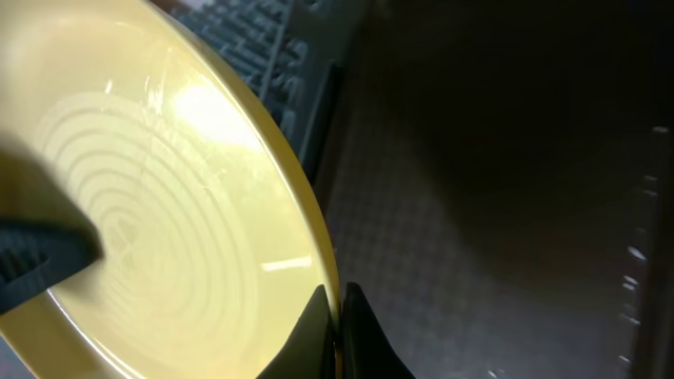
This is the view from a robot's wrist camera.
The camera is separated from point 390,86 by 0.357 meters.
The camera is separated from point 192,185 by 0.108 meters.
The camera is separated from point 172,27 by 0.090 meters.
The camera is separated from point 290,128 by 0.379 meters.
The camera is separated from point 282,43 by 0.360 meters.
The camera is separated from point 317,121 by 0.398 meters.
